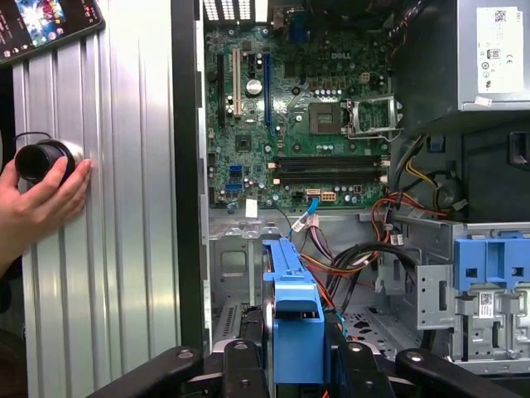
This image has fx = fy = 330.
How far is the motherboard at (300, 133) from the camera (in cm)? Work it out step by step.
True size ≈ 22.9 cm
Edge pixels: (299, 32), (302, 205)
Apparent size = √((302 - 299)² + (205 - 32)²) = 173 px
Depth = focal length · true size / apparent size = 330 · 22.9 / 173 = 43.7 cm
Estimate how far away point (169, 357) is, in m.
0.103
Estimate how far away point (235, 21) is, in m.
0.421
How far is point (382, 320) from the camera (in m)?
0.428
